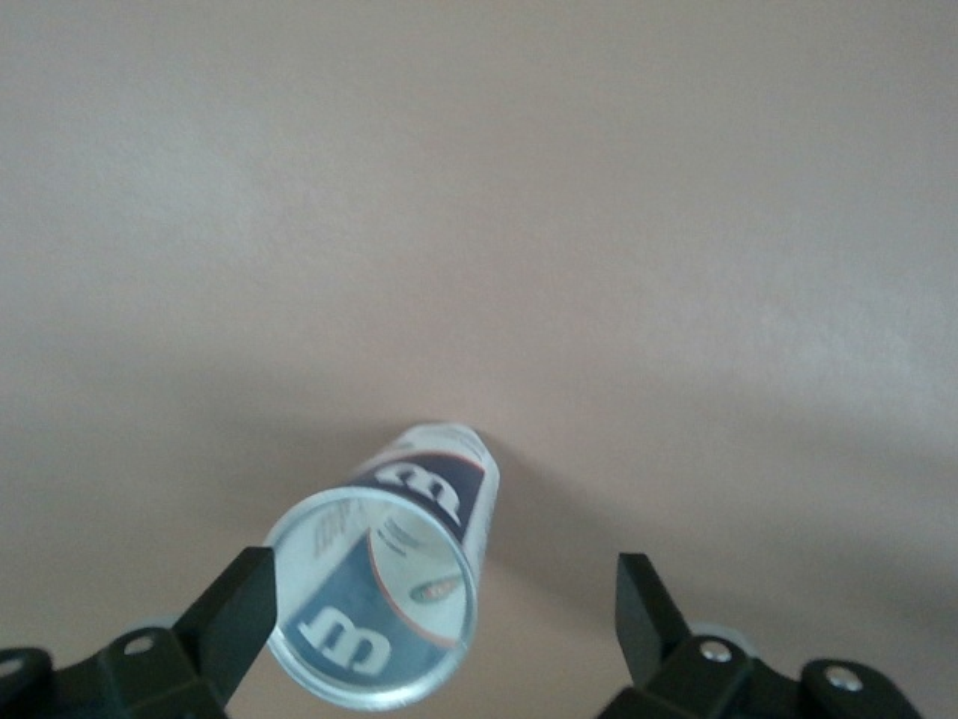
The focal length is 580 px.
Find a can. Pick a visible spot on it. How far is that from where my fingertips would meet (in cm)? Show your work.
Where the fingertips would meet: pixel (447, 585), depth ≈ 16.4 cm
Can: pixel (391, 644), depth ≈ 21.8 cm
Forward = object depth - fingertip depth = 21.8 - 16.4 = 5.4 cm
Right of the fingertips ≈ -2.4 cm
Down from the fingertips ≈ 4.3 cm
Distance = sqrt(forward^2 + right^2 + down^2) = sqrt(5.4^2 + (-2.4)^2 + 4.3^2) = 7.3 cm
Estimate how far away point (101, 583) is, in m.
0.421
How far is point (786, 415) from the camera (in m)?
0.380
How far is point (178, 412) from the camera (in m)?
0.413
